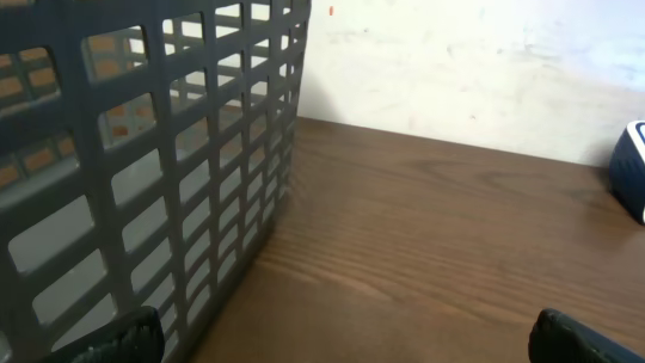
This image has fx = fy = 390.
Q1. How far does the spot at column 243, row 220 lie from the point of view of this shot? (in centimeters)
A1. Its depth is about 26.7 cm.

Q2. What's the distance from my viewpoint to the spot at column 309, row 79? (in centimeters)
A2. Looks like 60.7 cm.

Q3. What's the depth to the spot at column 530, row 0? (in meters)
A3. That's 0.475 m.

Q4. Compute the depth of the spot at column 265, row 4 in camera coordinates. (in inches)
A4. That's 8.5 in.

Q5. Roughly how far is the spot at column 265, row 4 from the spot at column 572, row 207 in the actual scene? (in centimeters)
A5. Estimated: 42.0 cm.

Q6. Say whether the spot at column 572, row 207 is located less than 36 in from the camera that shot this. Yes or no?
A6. yes

